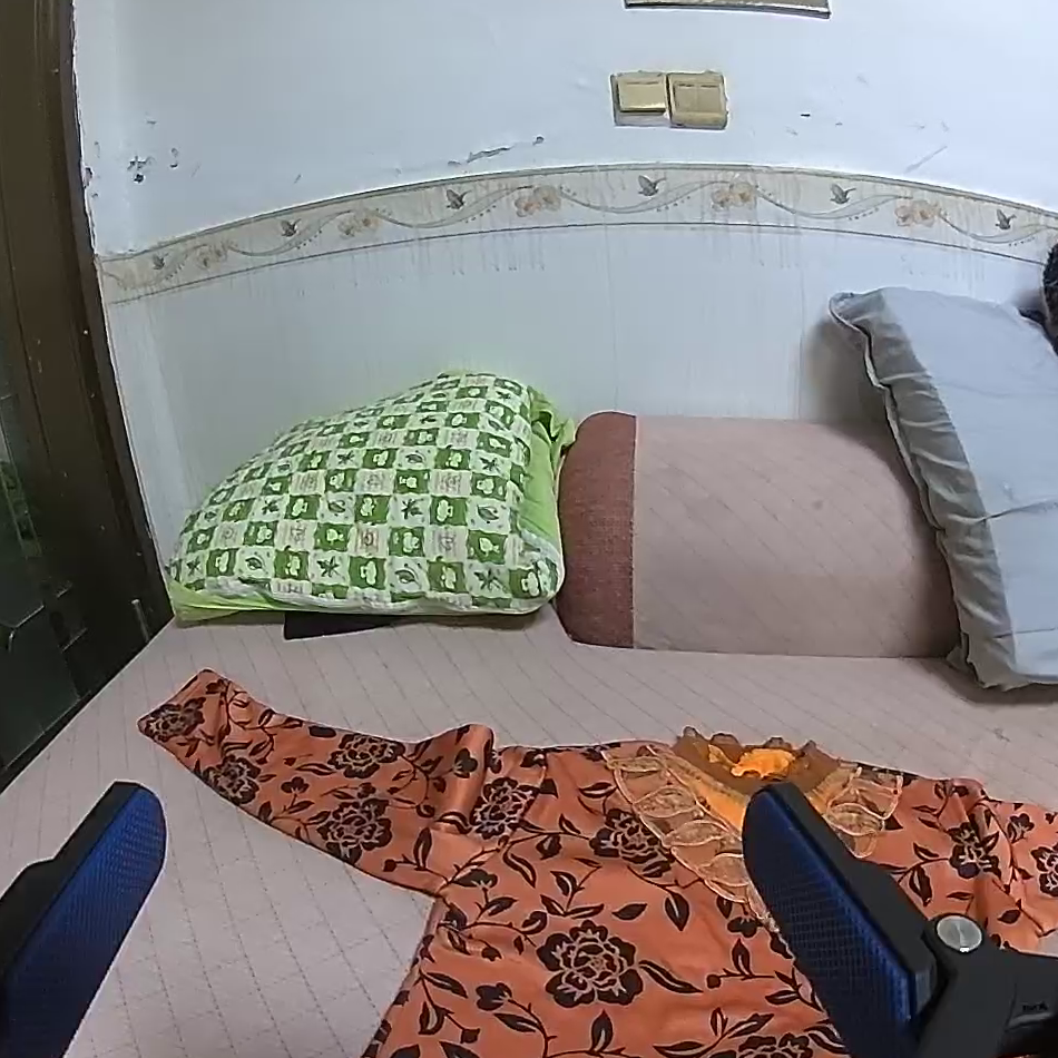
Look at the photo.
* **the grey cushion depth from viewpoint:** 623 mm
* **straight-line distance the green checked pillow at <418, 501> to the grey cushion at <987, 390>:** 747 mm
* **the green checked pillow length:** 479 mm
